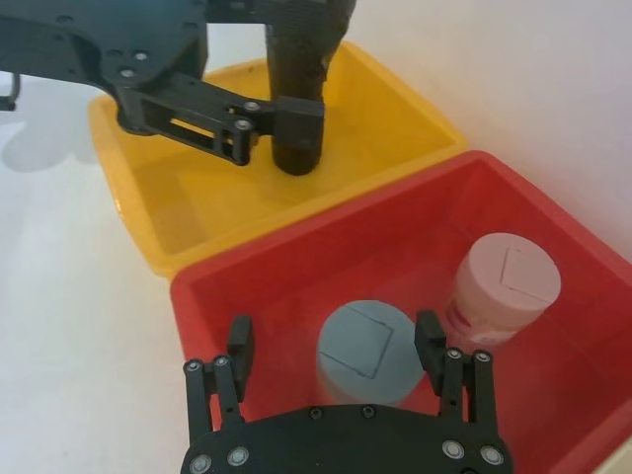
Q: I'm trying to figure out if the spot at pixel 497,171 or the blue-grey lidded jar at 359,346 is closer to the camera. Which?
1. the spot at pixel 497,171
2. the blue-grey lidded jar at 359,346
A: 2.
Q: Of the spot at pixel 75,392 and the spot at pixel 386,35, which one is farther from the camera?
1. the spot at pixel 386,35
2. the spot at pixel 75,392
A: 1.
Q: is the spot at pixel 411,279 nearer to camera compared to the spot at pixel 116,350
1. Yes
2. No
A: 2.
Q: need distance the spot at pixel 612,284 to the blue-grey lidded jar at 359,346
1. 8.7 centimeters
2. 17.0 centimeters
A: 2.
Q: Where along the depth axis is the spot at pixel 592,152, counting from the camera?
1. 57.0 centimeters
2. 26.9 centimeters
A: 2.
